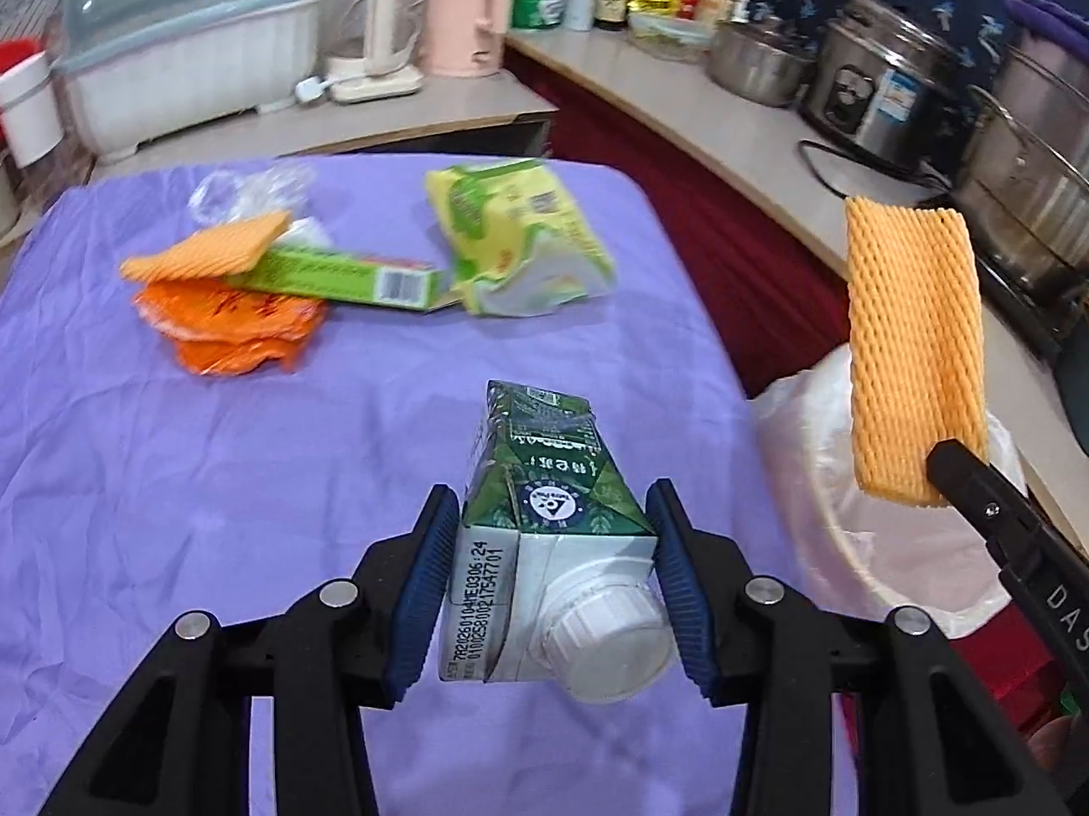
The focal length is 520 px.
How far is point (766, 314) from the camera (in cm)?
65.8
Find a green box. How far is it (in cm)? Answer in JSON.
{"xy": [339, 277], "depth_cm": 31.7}
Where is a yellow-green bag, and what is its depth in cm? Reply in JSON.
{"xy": [515, 235], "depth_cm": 31.5}
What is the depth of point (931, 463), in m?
0.147
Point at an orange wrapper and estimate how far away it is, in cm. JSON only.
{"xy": [230, 327], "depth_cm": 27.5}
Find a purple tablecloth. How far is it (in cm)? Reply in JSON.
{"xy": [129, 487], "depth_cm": 22.5}
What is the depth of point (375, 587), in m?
0.079
